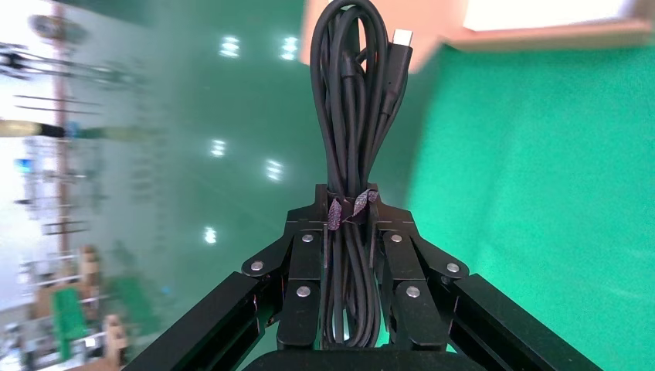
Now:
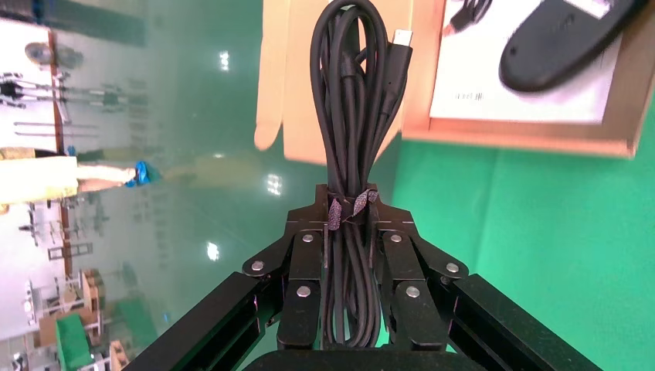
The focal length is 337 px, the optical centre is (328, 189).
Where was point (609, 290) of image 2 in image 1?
[621, 161]
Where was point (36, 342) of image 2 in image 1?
[31, 314]
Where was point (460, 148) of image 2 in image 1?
[496, 55]
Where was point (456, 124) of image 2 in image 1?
[494, 33]
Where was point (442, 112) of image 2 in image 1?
[482, 24]
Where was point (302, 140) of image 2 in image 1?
hidden
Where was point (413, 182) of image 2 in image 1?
[450, 91]
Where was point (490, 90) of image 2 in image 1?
out of view
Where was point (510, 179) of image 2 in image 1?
[539, 77]
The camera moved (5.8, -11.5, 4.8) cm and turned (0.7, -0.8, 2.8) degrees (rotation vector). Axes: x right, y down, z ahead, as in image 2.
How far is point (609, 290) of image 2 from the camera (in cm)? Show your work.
Same point in image 1: (621, 161)
Lens distortion: small
Corrected for the turn = (621, 161) rotated by (-0.7, 0.8, -2.8) degrees = (627, 150)
Disparity in y = 150 - 290 = -140 px
Pixels from centre = 150 - 189 = -39 px
Depth = (focal length * move down - pixels from centre * move ahead) / disparity = (337 * (-11.5) - (-39) * 4.8) / (-140) = (-3875.5 - (-187.2)) / (-140) = -3688.3 / (-140) = 26.3 cm
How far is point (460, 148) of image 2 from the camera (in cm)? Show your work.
Same point in image 1: (496, 55)
Lens distortion: small
Corrected for the turn = (496, 55) rotated by (-0.7, 0.8, -2.8) degrees = (494, 51)
Disparity in y = 51 - 148 = -97 px
Pixels from centre = 51 - 189 = -138 px
Depth = (focal length * move down - pixels from centre * move ahead) / disparity = (337 * (-11.5) - (-138) * 4.8) / (-97) = (-3875.5 - (-662.4)) / (-97) = -3213.1 / (-97) = 33.1 cm
